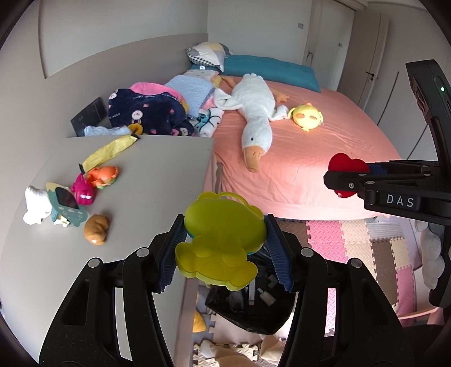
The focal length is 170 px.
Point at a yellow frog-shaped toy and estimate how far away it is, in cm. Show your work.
Location: (226, 229)
Opposite edges: (186, 229), (259, 249)
Size in the image = sqrt((259 - 186)^2 + (249 - 229)^2) = 76 px
Actual size: about 4.6 cm
Depth = focal length * actual size / size in the image = 170 * 4.6 / 76 = 10.3 cm
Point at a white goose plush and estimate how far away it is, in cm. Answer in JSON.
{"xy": [252, 97], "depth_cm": 88.3}
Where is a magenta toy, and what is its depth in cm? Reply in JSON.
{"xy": [83, 191], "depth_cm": 20.8}
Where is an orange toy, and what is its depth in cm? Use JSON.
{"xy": [99, 177], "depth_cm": 23.7}
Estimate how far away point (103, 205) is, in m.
0.232
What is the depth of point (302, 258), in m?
0.069
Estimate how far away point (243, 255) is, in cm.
8.8
